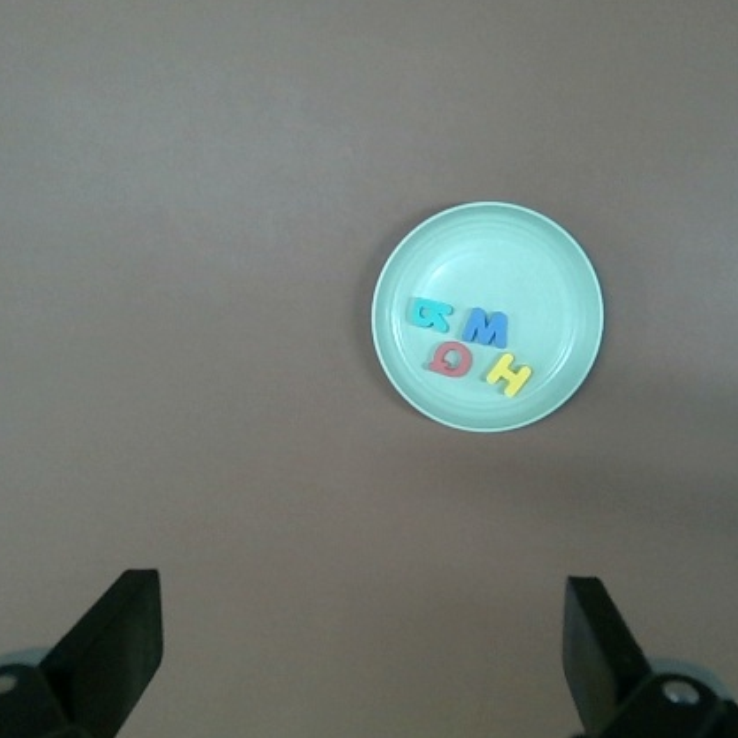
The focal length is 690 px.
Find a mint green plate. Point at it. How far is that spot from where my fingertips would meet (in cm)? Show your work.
Where the fingertips would meet: pixel (364, 610), depth ~ 16.4 cm
Mint green plate: pixel (491, 255), depth ~ 60.6 cm
Forward = object depth - fingertip depth = 60.6 - 16.4 = 44.2 cm
Right of the fingertips ~ 8.4 cm
Down from the fingertips ~ -14.6 cm
Distance = sqrt(forward**2 + right**2 + down**2) = sqrt(44.2**2 + 8.4**2 + (-14.6)**2) = 47.3 cm
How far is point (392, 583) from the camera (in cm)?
65.3
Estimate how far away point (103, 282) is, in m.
0.620
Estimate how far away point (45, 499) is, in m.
0.647
